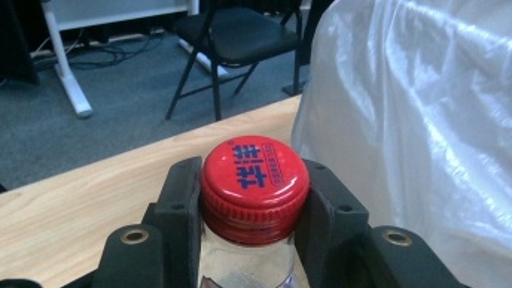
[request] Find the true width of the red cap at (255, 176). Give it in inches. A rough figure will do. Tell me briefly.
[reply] Best guess: 1 inch.
